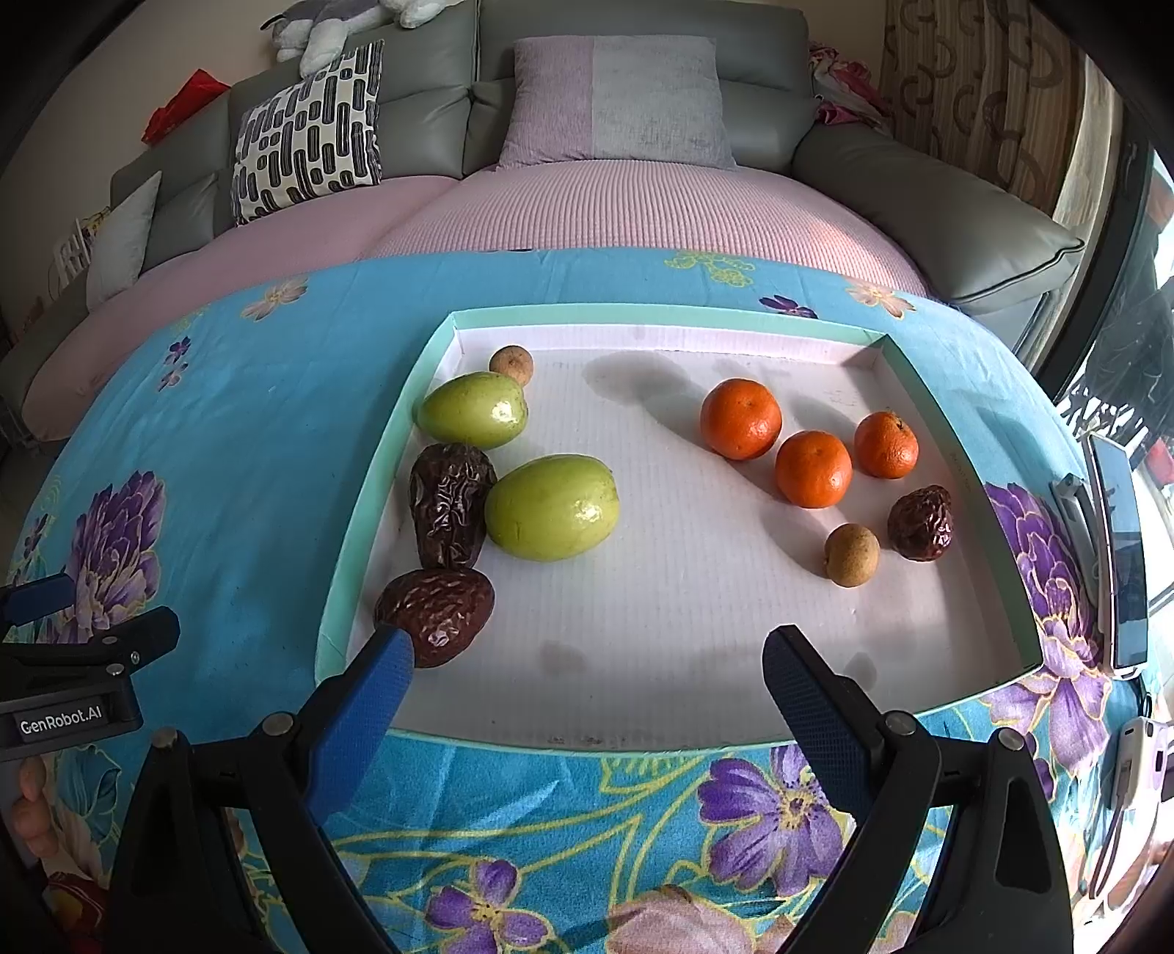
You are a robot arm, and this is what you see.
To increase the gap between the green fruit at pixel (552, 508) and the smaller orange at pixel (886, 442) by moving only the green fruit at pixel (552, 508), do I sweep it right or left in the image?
left
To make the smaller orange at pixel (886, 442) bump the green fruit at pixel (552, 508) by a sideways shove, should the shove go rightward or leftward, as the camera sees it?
leftward
